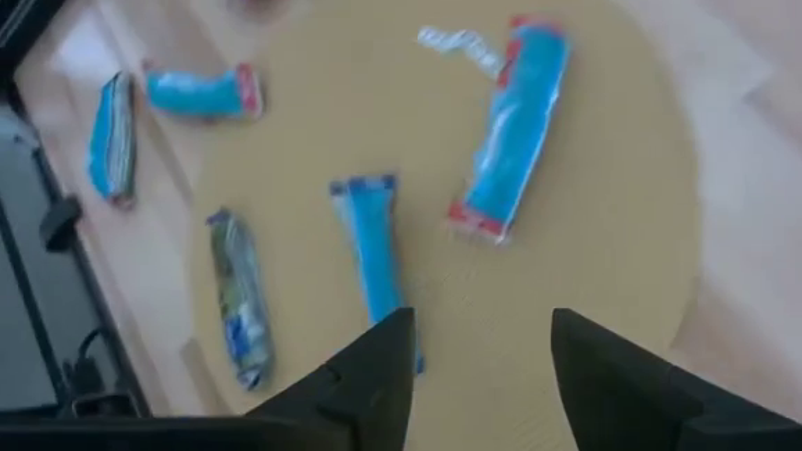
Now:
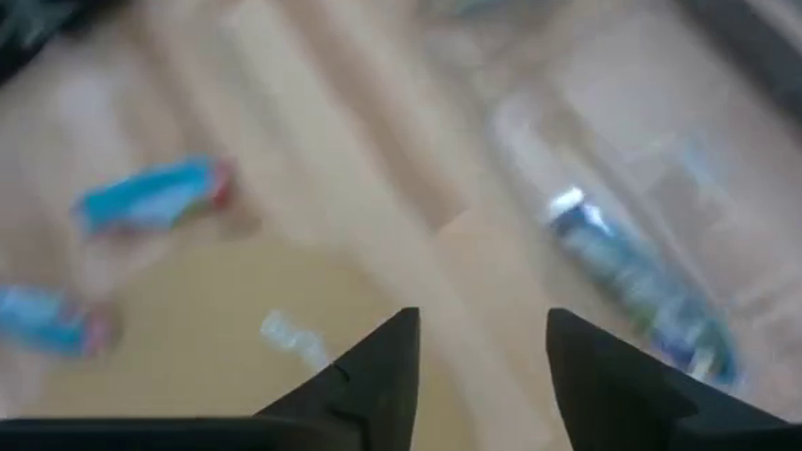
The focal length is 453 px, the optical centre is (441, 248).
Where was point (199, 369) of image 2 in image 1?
[352, 102]
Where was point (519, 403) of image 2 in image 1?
[725, 39]
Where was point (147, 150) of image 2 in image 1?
out of view
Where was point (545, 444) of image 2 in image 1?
[764, 75]
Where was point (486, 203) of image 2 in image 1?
out of view
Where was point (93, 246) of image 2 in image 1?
[233, 23]
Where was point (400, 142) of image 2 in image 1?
out of view
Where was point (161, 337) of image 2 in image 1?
[310, 84]
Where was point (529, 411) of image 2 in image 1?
[739, 45]
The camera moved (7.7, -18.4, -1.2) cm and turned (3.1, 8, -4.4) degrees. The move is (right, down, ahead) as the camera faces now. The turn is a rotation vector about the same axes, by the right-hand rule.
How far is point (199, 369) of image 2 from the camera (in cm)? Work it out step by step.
In image 1: (352, 102)
Lens distortion: small
With the camera's turn undone = (352, 102) rotated by (-3.1, -8, 4.4) degrees = (297, 115)
Parallax in y = 115 - 369 = -254 px
Pixels from centre = 115 - 248 = -133 px
Depth = (focal length * move down - pixels from centre * move ahead) / parallax = (453 * (-18.4) - (-133) * (-1.2)) / (-254) = (-8335.2 - 159.6) / (-254) = -8494.8 / (-254) = 33.4 cm
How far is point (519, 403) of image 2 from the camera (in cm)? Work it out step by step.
In image 1: (725, 39)
Lens distortion: small
With the camera's turn undone = (725, 39) rotated by (-3.1, -8, 4.4) degrees = (651, 100)
Parallax in y = 100 - 403 = -303 px
Pixels from centre = 100 - 248 = -148 px
Depth = (focal length * move down - pixels from centre * move ahead) / parallax = (453 * (-18.4) - (-148) * (-1.2)) / (-303) = (-8335.2 - 177.6) / (-303) = -8512.8 / (-303) = 28.1 cm
